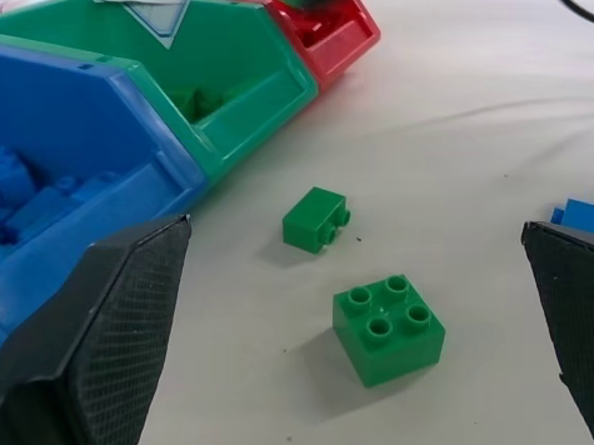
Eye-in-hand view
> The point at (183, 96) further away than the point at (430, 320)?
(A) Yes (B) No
(A) Yes
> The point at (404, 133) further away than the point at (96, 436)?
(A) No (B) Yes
(B) Yes
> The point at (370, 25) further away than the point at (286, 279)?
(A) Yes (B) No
(A) Yes
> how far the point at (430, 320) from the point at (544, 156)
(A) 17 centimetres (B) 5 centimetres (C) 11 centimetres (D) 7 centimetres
(A) 17 centimetres
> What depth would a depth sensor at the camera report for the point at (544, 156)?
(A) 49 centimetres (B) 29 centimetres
(B) 29 centimetres
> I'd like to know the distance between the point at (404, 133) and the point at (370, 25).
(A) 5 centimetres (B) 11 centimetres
(B) 11 centimetres
